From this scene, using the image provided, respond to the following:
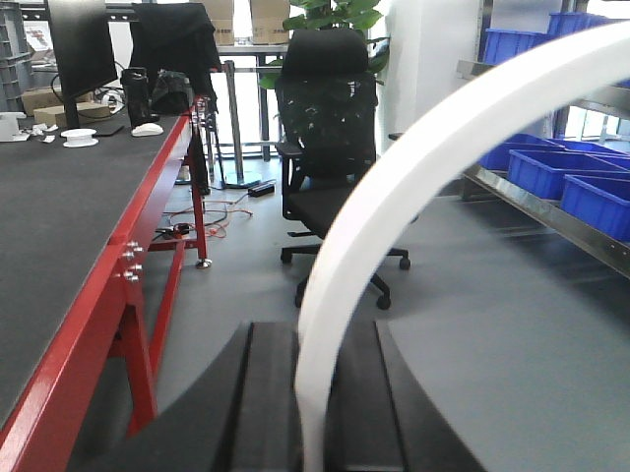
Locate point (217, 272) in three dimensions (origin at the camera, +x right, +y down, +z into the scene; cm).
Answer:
(-42.1, 27.7, 228.4)

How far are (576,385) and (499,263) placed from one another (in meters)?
0.812

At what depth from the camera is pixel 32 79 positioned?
2.185m

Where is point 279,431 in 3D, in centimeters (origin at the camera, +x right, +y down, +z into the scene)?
(-0.4, 3.4, 7.7)

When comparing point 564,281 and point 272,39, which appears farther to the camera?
point 272,39

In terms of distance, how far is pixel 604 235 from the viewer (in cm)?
177.0

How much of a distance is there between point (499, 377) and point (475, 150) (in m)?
1.757

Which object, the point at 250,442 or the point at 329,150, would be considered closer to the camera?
the point at 250,442

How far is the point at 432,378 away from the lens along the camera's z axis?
5.344 feet

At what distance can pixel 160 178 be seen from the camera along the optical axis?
1.282 metres

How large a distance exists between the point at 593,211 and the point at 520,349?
1.964 feet

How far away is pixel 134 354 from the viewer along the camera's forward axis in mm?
979

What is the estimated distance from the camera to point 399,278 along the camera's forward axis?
7.253 feet

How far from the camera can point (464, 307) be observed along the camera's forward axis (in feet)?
6.576

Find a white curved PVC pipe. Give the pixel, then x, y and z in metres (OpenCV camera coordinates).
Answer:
(413, 157), at (0.018, -0.009, 0.080)

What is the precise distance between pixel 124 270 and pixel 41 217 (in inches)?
10.83

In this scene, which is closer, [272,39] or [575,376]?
[575,376]

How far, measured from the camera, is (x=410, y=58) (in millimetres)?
2903
